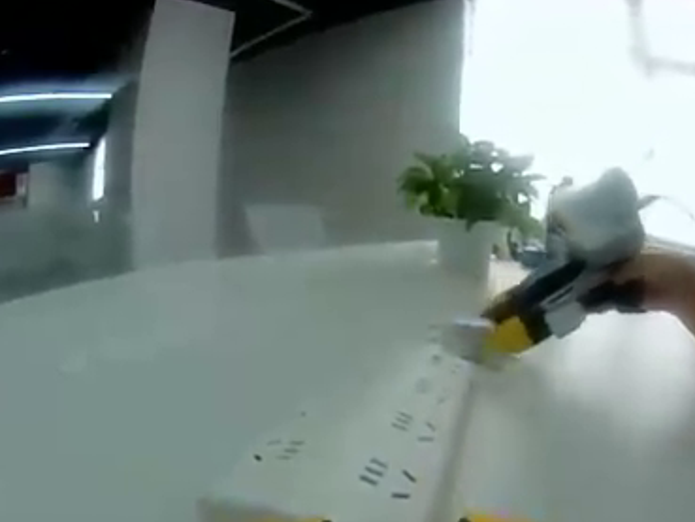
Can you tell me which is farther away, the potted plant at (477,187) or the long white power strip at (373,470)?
the potted plant
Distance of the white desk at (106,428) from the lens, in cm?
~21.1 cm
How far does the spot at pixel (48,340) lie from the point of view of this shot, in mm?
~376 mm
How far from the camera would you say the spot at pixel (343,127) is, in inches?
~110.0 in
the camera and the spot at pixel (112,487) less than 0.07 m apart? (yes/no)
no
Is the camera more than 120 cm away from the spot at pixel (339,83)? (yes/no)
yes
